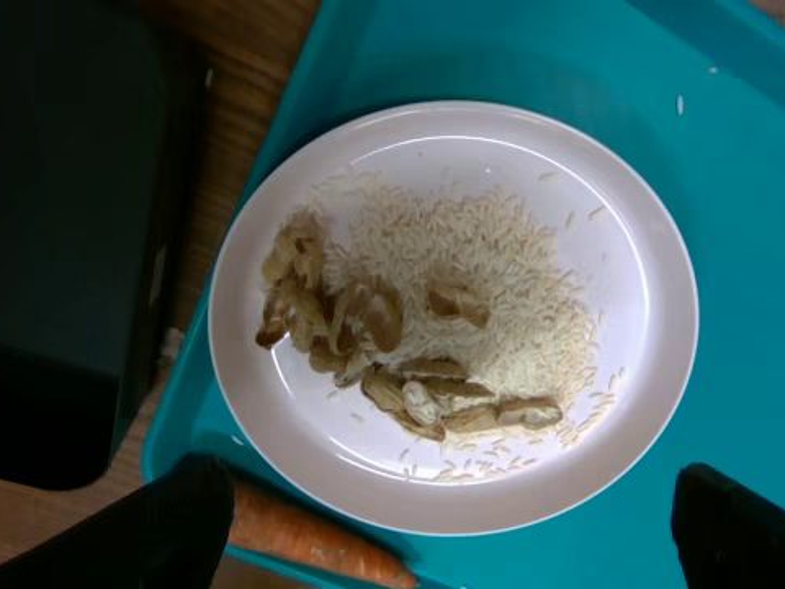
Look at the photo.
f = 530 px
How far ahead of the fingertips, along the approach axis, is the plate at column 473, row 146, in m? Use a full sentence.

The along-axis distance from the fingertips to the plate at column 473, row 146 works out to 0.122 meters.

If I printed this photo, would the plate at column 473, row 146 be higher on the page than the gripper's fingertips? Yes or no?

Yes.

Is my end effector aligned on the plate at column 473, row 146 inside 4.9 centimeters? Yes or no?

yes

